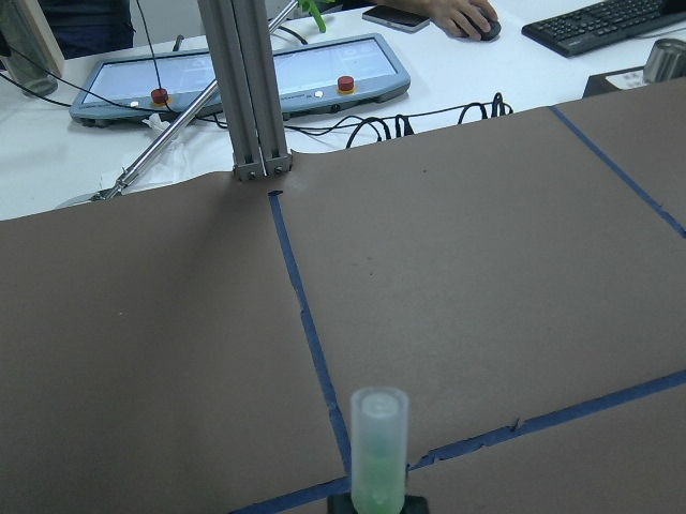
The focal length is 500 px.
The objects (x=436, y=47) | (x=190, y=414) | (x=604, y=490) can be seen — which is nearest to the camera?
(x=604, y=490)

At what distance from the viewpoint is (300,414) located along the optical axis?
15.71 inches

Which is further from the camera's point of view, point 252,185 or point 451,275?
point 252,185

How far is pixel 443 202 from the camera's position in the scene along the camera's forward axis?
0.563 metres

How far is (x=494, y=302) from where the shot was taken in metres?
0.465

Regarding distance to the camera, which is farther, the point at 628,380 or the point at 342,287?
the point at 342,287

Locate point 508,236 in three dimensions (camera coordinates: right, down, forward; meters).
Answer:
(0.173, -0.025, 0.522)

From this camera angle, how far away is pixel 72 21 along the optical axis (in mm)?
1244

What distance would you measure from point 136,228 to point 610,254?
19.82 inches

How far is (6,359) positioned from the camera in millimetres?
450

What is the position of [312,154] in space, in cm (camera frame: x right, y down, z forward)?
(-4.0, -13.4, 63.4)

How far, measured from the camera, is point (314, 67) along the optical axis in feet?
3.114

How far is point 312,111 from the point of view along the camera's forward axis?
87.2 centimetres

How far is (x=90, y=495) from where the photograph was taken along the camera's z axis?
365 millimetres

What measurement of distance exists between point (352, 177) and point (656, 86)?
18.62 inches

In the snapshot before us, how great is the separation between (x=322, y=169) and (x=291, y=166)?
3.9 centimetres

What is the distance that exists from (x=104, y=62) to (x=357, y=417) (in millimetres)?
1027

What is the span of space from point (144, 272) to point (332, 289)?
0.648 ft

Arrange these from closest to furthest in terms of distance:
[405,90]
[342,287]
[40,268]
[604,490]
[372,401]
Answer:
[372,401] < [604,490] < [342,287] < [40,268] < [405,90]

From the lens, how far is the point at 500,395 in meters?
0.401

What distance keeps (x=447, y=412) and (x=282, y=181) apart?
336 mm

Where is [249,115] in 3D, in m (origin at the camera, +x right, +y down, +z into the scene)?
(-0.103, -0.158, 0.543)

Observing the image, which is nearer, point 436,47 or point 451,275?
point 451,275
